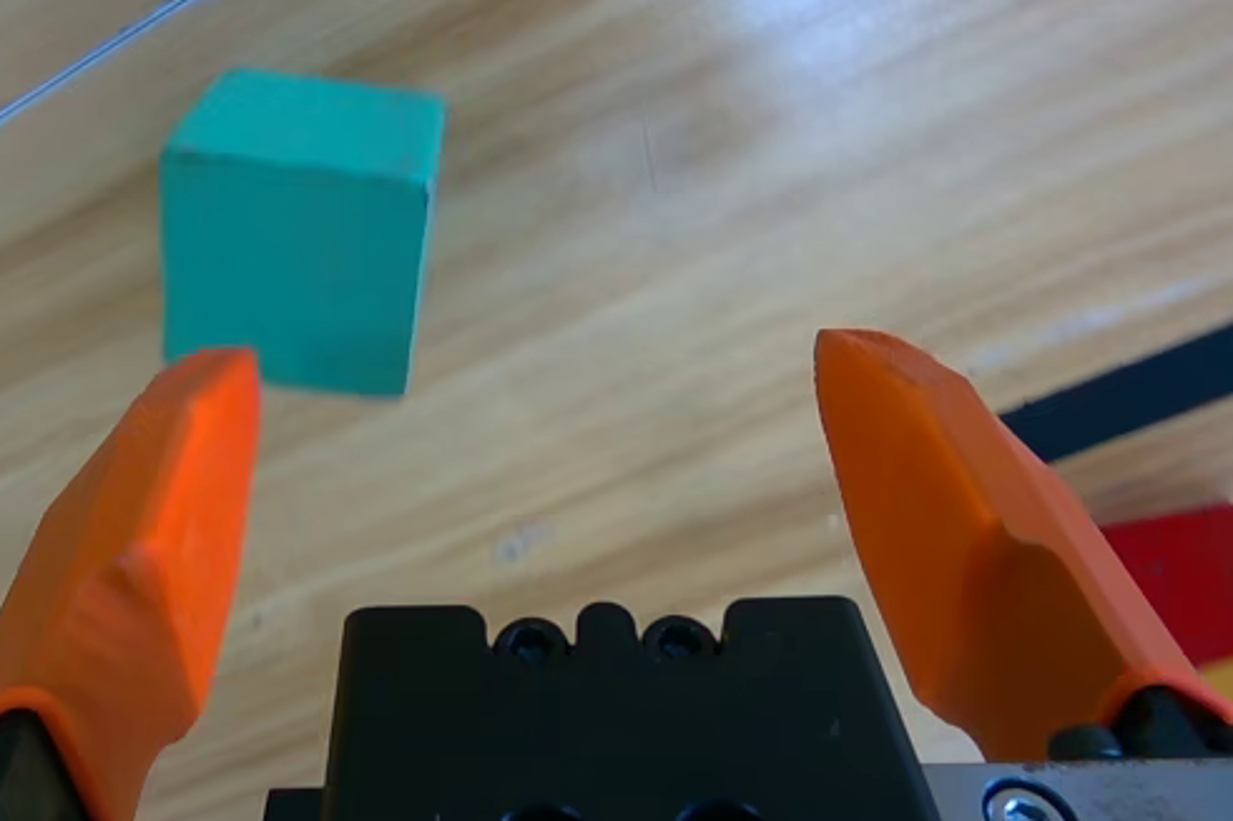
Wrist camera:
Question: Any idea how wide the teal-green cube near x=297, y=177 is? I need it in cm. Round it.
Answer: ~4 centimeters

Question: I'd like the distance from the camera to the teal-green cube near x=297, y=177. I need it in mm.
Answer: ~143 millimeters

